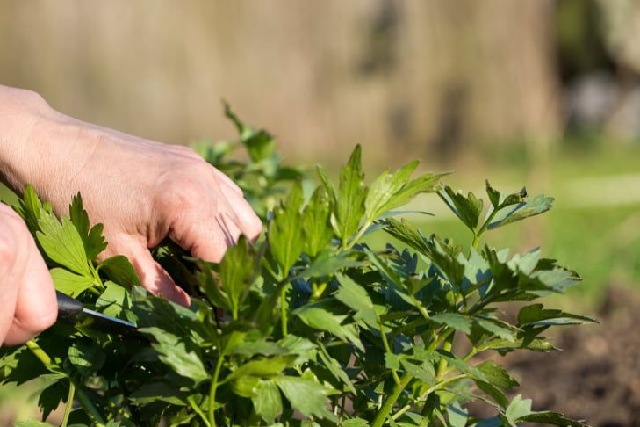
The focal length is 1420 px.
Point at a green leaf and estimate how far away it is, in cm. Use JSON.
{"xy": [348, 197], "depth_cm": 65.8}
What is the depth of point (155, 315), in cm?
66.5
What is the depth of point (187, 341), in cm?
65.8
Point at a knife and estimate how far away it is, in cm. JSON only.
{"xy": [90, 316], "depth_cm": 71.2}
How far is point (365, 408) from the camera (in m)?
0.725
